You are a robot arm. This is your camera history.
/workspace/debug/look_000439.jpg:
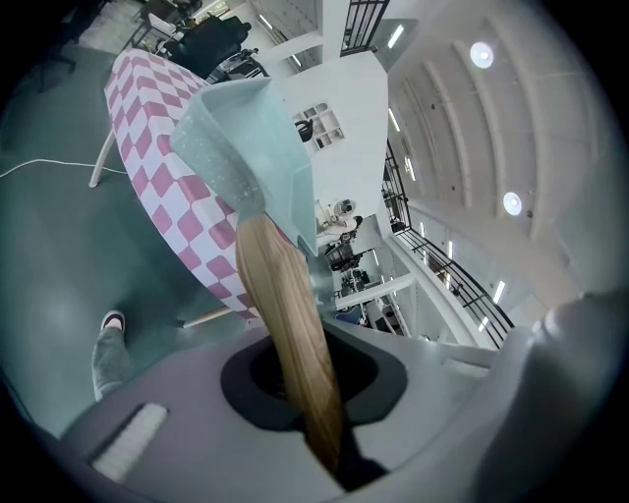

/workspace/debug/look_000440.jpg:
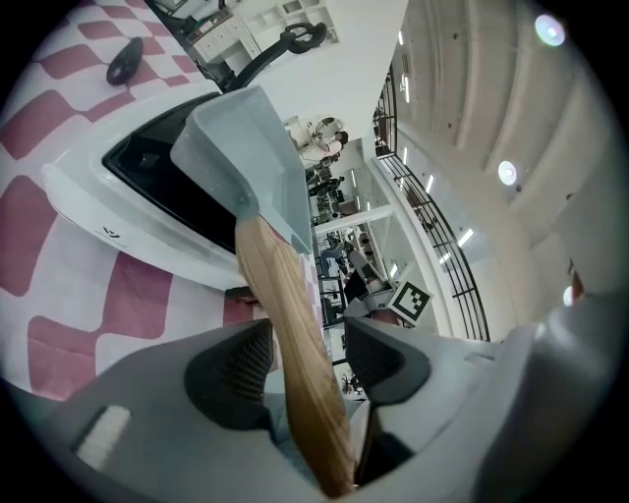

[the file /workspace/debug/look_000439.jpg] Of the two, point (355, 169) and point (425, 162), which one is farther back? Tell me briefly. point (425, 162)
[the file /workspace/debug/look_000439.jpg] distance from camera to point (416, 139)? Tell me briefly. 5.29 metres, roughly.
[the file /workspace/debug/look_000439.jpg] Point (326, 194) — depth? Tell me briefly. 3.65 metres, roughly.
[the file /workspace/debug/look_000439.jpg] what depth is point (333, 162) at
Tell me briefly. It's roughly 3.22 metres from the lens.
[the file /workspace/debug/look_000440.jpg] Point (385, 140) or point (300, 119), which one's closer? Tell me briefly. Point (300, 119) is closer to the camera.
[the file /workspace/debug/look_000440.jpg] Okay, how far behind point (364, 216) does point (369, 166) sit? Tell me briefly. About 0.81 metres.
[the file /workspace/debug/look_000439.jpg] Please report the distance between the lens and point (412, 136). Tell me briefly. 5.46 metres from the camera.
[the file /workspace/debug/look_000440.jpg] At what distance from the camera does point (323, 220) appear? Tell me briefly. Roughly 4.82 metres from the viewpoint.
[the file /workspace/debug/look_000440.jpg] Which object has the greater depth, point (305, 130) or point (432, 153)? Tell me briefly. The farther one is point (432, 153).
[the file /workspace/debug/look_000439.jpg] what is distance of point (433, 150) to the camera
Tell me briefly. Somewhere near 4.76 metres.
